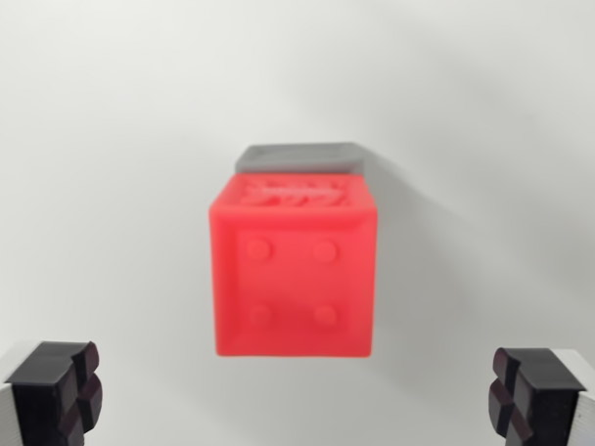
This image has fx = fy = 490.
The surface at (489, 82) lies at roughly 9.7 inches from the camera.
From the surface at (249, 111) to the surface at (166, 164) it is 2.0 inches.
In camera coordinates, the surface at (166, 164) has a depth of 10.2 inches.
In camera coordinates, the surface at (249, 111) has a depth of 9.9 inches.
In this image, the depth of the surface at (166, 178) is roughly 10.3 inches.
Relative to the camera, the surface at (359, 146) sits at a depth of 10.1 inches.
